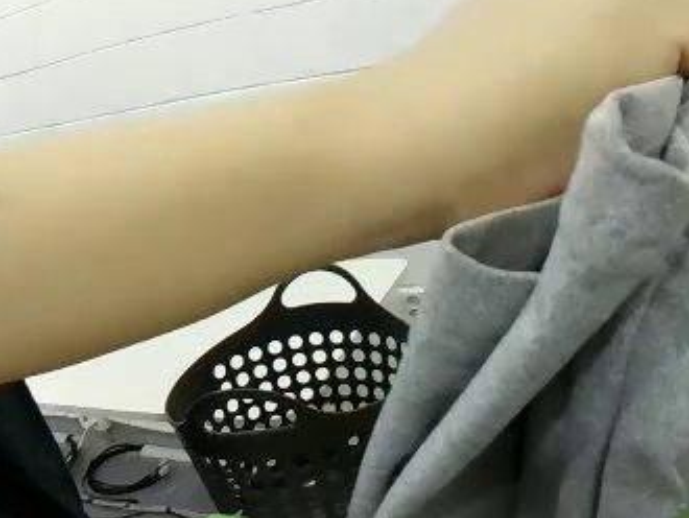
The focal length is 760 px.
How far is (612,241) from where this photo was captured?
0.109 m

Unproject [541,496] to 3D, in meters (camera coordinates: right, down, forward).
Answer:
(0.035, 0.042, 0.126)

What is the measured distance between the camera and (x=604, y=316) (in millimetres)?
115

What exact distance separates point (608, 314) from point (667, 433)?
0.079 feet

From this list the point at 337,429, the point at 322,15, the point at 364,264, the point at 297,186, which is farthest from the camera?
the point at 322,15

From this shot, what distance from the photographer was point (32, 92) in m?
2.155

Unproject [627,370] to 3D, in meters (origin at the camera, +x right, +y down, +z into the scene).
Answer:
(0.047, 0.018, 0.118)

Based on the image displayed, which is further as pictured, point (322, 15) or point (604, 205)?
point (322, 15)

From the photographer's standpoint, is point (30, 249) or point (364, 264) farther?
point (364, 264)

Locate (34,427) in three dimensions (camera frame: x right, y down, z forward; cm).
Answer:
(-29.3, 15.9, 66.2)

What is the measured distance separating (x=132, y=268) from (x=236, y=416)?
576 mm

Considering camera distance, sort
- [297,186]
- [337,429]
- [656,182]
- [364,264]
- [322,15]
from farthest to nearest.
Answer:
1. [322,15]
2. [364,264]
3. [337,429]
4. [297,186]
5. [656,182]

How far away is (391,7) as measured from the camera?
5.603 ft

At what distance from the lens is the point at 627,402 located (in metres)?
0.118

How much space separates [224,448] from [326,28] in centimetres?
138.3

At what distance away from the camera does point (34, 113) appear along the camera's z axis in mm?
2173

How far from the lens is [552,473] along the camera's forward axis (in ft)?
0.407

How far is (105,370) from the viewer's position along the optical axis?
121.6cm

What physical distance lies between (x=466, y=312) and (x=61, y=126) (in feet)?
7.364

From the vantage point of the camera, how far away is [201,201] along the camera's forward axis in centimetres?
20.1

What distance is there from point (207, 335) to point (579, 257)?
120.9cm

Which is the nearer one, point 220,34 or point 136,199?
point 136,199

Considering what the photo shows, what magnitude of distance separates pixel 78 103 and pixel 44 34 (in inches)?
9.48
